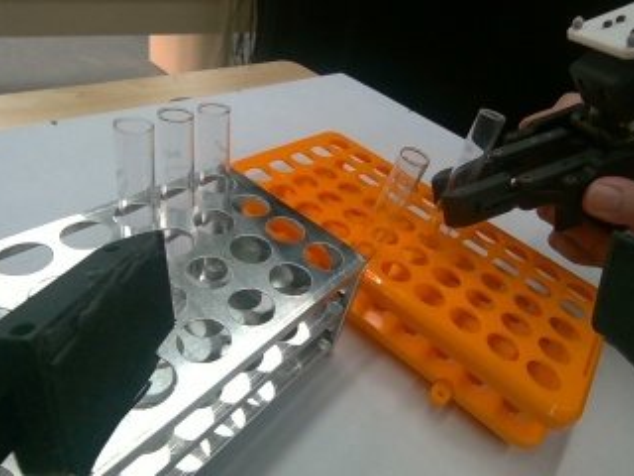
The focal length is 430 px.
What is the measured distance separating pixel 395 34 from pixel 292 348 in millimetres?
1258

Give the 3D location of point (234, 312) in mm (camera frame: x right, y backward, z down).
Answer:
(-31, -165, 28)

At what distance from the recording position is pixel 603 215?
0.221m

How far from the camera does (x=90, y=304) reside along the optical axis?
0.065 m

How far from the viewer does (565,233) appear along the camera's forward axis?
0.283 meters

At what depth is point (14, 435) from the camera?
0.189 feet

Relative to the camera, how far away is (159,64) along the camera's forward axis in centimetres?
215.3

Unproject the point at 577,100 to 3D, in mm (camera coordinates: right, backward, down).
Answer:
(173, -276, -92)

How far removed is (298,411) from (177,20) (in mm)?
1788

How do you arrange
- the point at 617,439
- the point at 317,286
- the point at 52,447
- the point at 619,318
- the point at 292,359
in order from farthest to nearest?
the point at 617,439 > the point at 292,359 > the point at 317,286 > the point at 619,318 > the point at 52,447

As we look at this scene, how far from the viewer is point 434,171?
0.454 metres

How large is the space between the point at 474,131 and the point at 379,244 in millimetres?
82

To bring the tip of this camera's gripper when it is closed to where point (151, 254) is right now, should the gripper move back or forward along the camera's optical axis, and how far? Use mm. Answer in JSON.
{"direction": "back", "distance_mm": 31}

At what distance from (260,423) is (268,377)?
40mm

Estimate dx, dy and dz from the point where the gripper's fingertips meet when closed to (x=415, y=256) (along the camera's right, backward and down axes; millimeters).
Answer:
(45, -151, 5)

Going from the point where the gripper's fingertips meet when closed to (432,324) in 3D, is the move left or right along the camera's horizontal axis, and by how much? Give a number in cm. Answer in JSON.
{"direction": "right", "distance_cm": 4.4}

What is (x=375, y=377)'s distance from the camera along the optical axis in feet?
0.793

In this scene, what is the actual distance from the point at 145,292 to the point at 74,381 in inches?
0.83

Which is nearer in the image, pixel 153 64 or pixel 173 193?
pixel 173 193

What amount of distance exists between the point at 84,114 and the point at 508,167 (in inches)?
15.36

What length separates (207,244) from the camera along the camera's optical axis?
186 mm

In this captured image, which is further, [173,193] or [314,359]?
[314,359]

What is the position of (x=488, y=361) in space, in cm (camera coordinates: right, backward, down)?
(8.3, -20.3, 6.0)

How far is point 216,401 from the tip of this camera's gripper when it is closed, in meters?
0.090

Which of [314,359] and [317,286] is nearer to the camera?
[317,286]

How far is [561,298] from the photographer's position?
0.835 feet

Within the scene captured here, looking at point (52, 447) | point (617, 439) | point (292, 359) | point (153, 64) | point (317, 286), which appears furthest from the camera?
point (153, 64)
